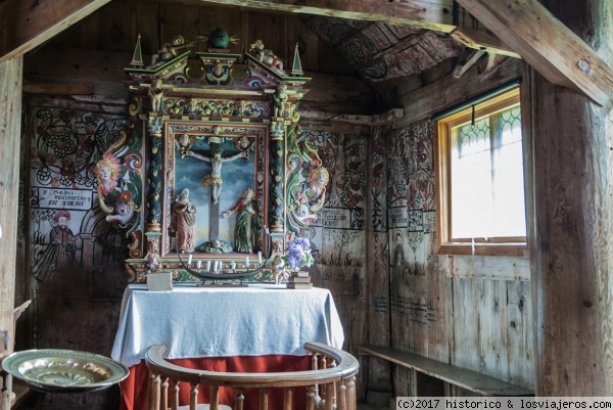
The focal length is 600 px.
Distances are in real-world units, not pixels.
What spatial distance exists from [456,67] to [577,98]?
1990mm

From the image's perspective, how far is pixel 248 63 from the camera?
528 centimetres

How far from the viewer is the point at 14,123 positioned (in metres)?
3.24

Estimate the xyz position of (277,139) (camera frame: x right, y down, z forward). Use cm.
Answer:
(-26, -58, 530)

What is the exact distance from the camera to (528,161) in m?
3.16

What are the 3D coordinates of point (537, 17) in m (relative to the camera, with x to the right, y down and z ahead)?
(1.13, -0.91, 2.92)

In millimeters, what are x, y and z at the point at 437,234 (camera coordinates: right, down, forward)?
(1154, 260, 5258)

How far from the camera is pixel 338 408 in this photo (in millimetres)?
3119

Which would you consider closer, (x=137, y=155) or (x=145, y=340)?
(x=145, y=340)

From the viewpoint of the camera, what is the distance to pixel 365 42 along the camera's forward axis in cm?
576

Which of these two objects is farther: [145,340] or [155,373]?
[145,340]

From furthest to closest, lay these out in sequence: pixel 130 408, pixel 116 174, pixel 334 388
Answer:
pixel 116 174 > pixel 130 408 > pixel 334 388

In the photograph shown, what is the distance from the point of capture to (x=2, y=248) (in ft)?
10.4

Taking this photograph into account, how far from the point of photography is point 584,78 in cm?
289

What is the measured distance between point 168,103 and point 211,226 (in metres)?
1.13

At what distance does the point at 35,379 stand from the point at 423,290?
3.71 meters

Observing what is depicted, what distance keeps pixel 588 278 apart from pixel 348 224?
3486 mm

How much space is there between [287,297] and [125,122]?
240 centimetres

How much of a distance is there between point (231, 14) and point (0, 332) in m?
4.08

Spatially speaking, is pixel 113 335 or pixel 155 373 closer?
pixel 155 373

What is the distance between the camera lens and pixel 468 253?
4.79 m

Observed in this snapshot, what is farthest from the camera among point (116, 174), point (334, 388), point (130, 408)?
point (116, 174)

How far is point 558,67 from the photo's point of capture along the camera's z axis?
2.89 m
